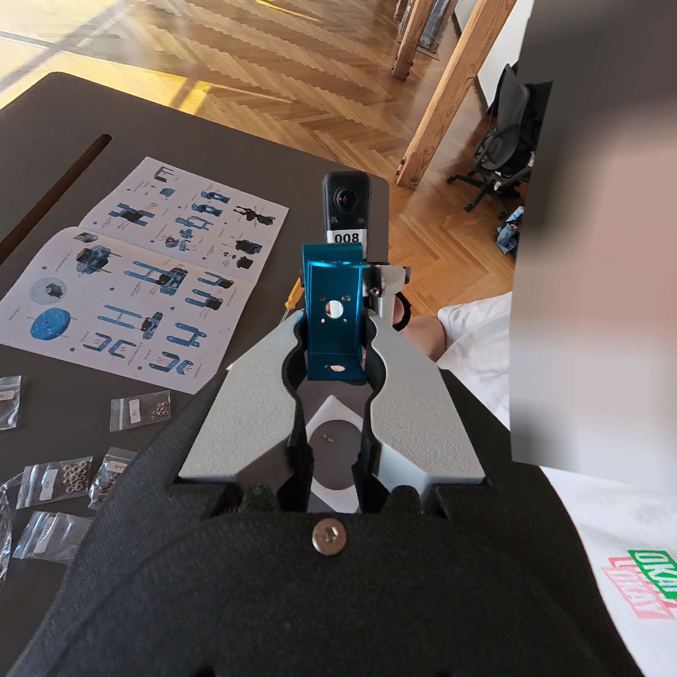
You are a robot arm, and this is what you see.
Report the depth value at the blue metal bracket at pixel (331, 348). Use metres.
Looks like 0.126 metres.
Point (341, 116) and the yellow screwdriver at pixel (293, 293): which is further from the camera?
I think point (341, 116).
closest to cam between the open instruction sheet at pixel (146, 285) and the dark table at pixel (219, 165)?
That would be the open instruction sheet.
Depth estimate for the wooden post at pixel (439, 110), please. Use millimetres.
About 2125 millimetres from the camera.
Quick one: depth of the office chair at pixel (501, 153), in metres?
Maybe 2.428 metres.
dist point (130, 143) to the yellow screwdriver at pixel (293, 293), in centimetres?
It's about 45.7 centimetres.
